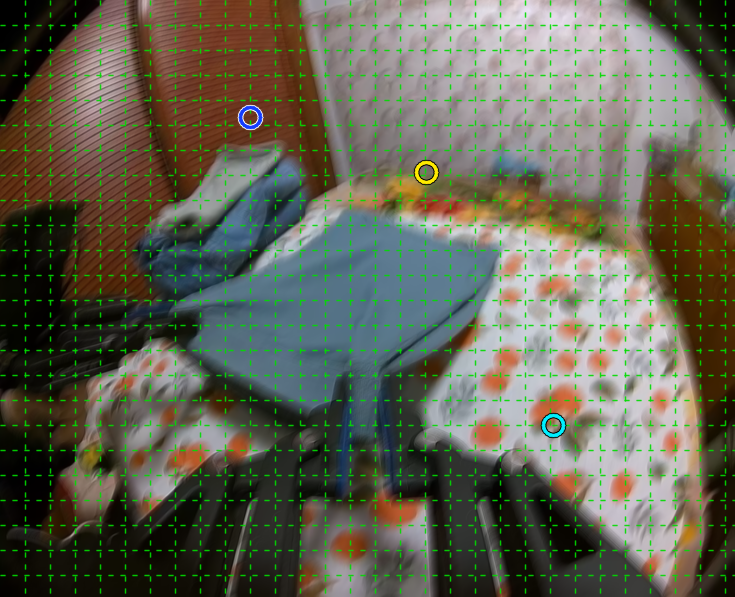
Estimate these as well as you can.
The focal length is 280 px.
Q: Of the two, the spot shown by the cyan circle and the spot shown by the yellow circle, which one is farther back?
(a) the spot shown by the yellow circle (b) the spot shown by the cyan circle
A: (a) the spot shown by the yellow circle
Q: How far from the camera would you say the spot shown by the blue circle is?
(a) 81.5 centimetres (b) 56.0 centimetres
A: (a) 81.5 centimetres
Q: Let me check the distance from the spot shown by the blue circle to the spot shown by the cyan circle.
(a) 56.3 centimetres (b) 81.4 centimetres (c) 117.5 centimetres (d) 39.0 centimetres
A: (c) 117.5 centimetres
